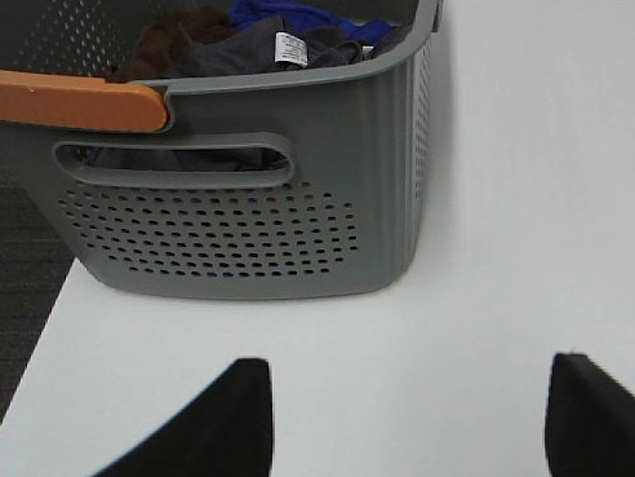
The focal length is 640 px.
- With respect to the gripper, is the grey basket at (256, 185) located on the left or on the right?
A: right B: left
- B
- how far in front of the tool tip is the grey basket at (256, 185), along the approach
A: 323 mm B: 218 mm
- B
